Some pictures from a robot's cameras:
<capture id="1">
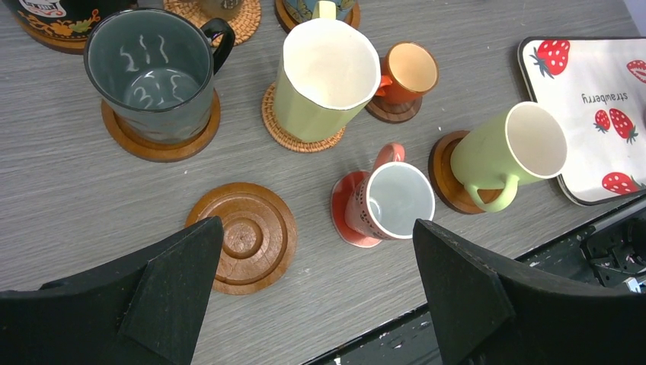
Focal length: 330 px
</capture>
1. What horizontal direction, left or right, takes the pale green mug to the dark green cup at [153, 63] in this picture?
left
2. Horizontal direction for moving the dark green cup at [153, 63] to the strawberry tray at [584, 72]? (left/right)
right
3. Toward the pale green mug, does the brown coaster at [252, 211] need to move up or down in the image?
up
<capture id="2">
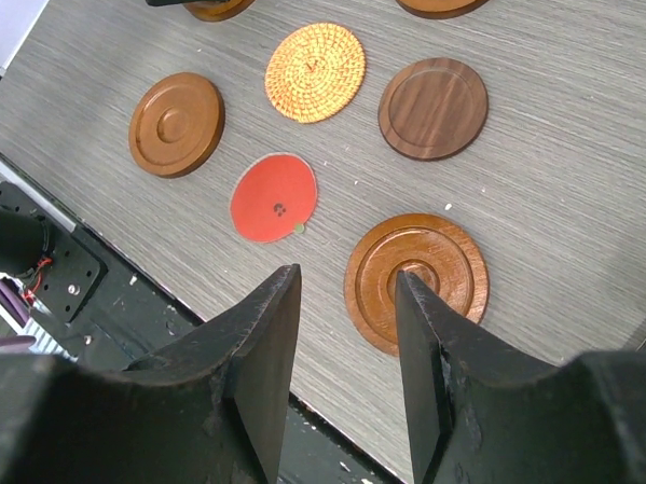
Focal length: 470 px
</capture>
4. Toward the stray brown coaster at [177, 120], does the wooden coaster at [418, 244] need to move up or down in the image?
up
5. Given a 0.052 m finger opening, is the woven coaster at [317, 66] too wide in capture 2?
yes
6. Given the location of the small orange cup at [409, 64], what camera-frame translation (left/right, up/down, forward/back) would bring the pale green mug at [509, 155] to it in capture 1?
0.084 m left, 0.104 m up and 0.049 m forward
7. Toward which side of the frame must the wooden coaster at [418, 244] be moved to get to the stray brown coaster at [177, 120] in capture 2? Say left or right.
left
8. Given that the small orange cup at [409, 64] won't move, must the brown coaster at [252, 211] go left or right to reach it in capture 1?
right
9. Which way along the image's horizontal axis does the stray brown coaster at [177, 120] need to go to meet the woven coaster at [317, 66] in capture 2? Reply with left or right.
right
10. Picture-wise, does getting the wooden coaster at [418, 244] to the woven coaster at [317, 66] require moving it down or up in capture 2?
up
